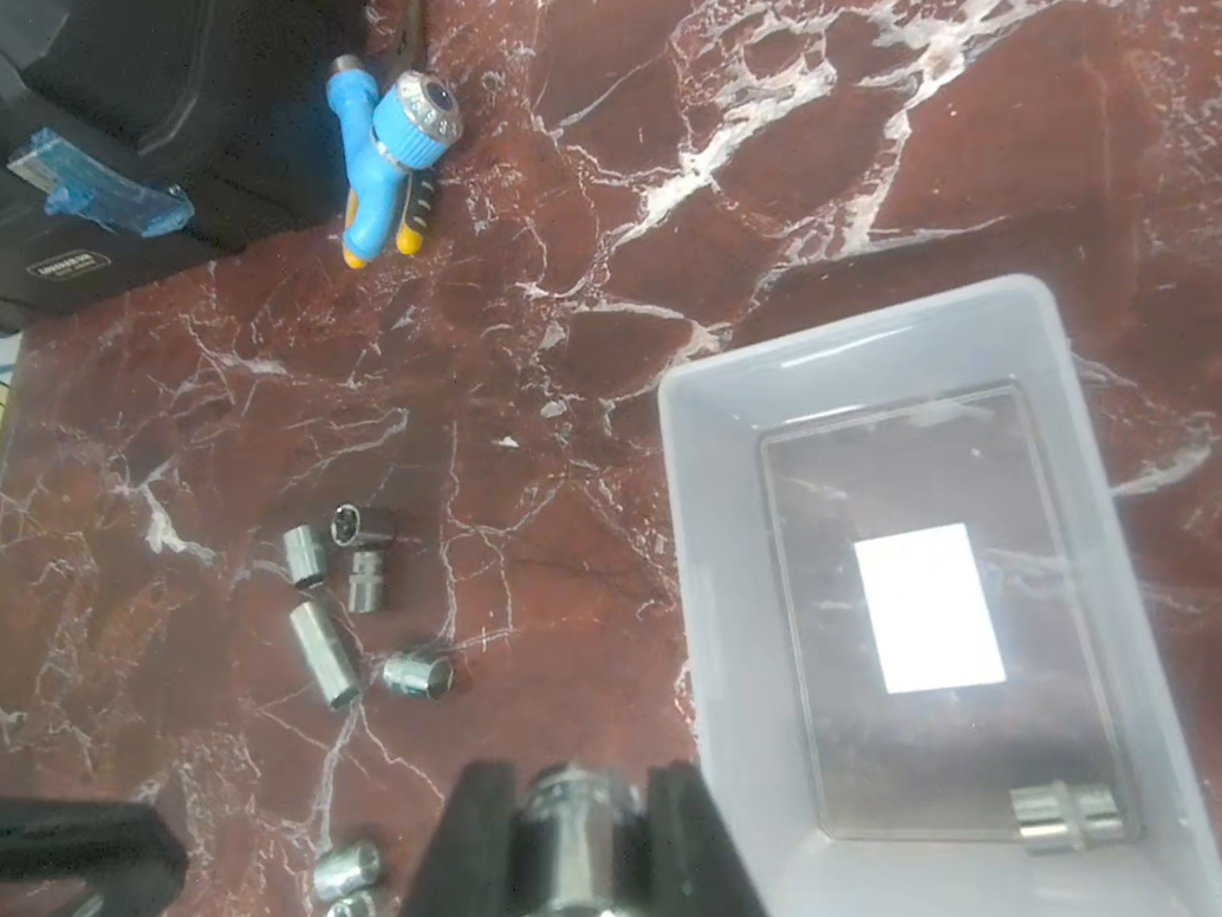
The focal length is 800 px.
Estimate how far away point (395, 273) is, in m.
0.428
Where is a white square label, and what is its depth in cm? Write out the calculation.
Position in the image: (924, 607)
Edges: (871, 625), (984, 599)
Span in the image = √((984 − 871)² + (625 − 599)²) = 116 px
Real span ≈ 3.6 cm
Depth = focal length × real span ÷ span in the image = 800 × 3.6 ÷ 116 = 24.8 cm
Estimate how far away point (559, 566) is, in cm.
33.6
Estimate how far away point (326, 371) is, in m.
0.436
